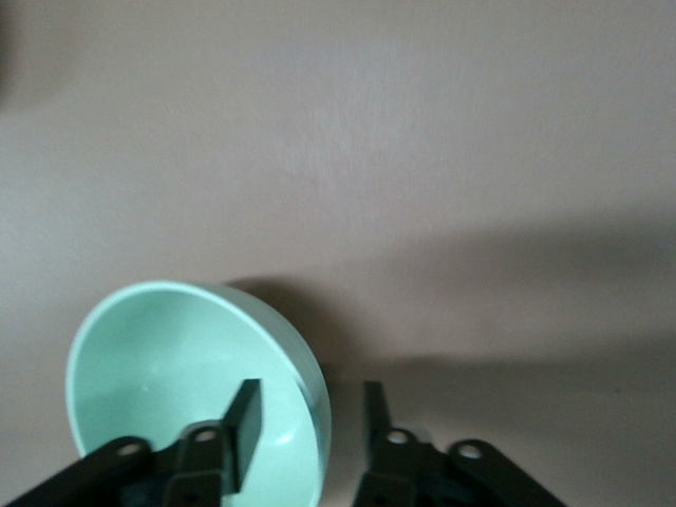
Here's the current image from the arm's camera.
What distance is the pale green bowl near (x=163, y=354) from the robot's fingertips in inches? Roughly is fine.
about 4 inches
